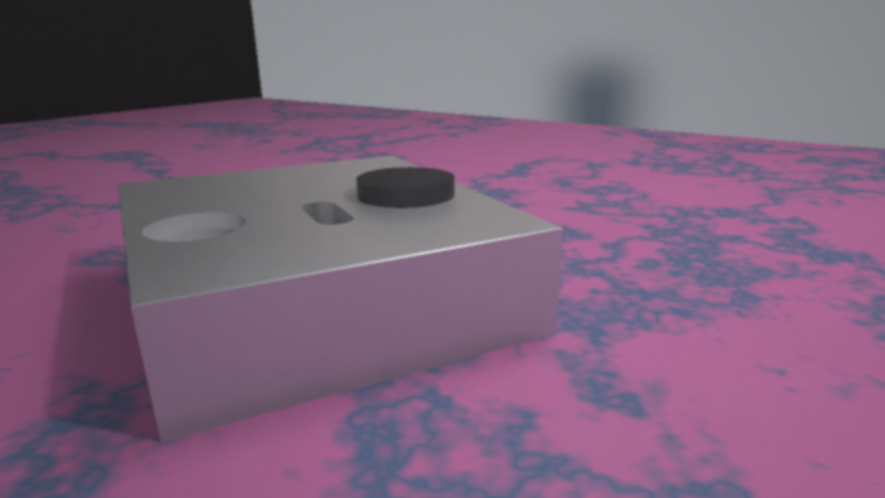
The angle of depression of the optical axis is 19 degrees.
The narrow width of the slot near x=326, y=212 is 1.6 centimeters.
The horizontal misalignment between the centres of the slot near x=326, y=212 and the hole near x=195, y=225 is 5.2 centimeters.
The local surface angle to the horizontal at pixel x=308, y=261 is 0 degrees.
